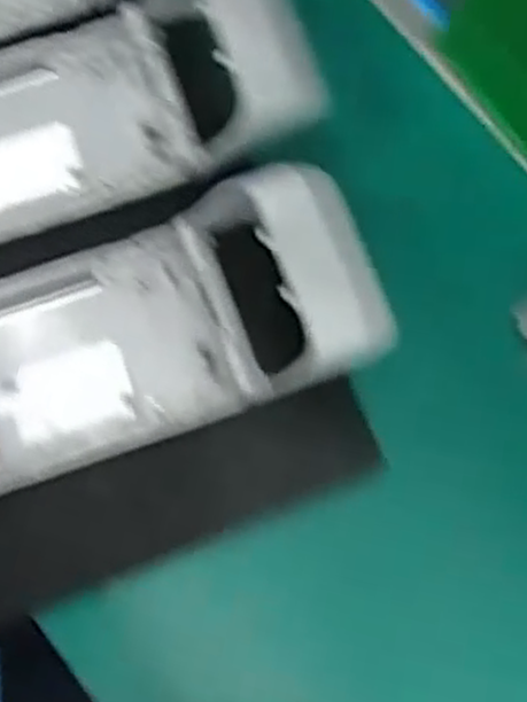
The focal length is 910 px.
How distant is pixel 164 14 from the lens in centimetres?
39.3

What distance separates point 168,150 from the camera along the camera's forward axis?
0.395 m

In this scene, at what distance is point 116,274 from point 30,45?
114mm

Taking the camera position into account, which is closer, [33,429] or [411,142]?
[33,429]

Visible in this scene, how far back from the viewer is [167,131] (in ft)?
1.301

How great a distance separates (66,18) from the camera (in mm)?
402

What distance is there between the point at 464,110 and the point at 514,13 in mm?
57

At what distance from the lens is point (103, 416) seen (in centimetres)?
37.0

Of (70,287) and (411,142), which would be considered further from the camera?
(411,142)

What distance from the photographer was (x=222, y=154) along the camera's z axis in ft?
1.284

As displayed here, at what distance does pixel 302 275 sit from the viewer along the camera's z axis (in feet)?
1.144

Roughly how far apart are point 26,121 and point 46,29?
44mm

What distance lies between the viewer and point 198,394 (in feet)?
1.232

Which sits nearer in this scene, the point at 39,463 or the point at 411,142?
the point at 39,463

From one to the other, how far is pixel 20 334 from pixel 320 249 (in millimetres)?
131

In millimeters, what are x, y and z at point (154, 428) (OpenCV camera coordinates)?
(-45, 32, 371)

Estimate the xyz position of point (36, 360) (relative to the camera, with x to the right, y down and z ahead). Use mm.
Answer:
(-96, 4, 374)

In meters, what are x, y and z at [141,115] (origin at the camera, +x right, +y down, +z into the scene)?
(-0.055, -0.105, 0.397)

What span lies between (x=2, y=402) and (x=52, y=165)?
10.7 centimetres

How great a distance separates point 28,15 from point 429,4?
0.631 feet

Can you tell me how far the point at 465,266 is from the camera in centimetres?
42.2
